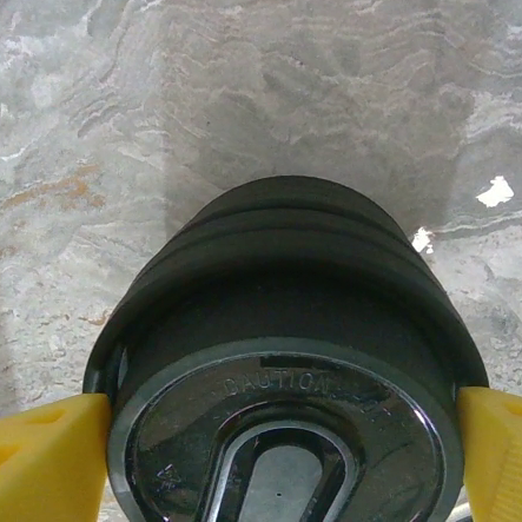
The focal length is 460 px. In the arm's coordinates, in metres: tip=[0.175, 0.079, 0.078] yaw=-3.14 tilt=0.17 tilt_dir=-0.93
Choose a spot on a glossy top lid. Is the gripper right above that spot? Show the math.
Glossy top lid: pixel (277, 428)
Going straight down, the gripper lands at: (283, 413)
Gap right in the picture ≈ 0.000 m
Gap up in the picture ≈ 0.004 m
Picture right, in the arm's axes = (cos(yaw), sin(yaw)) = (cos(-3.14), sin(-3.14)) = (-1.000, -0.002)
Picture up, in the arm's axes = (-sin(yaw), cos(yaw)) = (0.002, -1.000)
Move = gap right × picture right + gap up × picture up = 0.000 × (-1.000, -0.002) + 0.004 × (0.002, -1.000) = (0.000, -0.004) m
Target = tip + move = (0.175, 0.079) + (0.000, -0.004) = (0.175, 0.075) m
Length of the move = √(0.000² + (-0.004)²) = 0.004 m
Lined up (within 0.02 m)? 0.004 < 0.02, so yes
